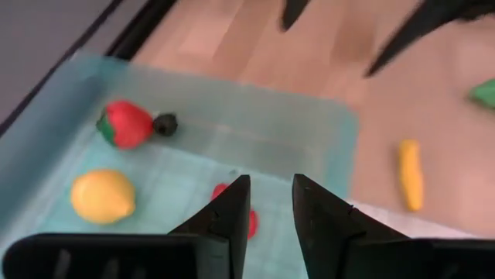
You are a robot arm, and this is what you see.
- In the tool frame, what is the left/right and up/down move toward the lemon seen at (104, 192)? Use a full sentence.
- To line the gripper up with the lemon seen at (104, 192) in its own frame, it should move 4.8 inches left and 1.8 inches down.
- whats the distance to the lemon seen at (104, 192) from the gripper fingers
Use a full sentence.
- The distance from the fingertips to the lemon seen at (104, 192) is 5.9 inches.
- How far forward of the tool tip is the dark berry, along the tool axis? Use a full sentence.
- Counting only the direction the gripper points, the dark berry is ahead of the jaw tips by 5.4 inches.
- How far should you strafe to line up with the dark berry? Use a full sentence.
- For the fingers to line up with the dark berry, the hand should shift 3.6 inches left.
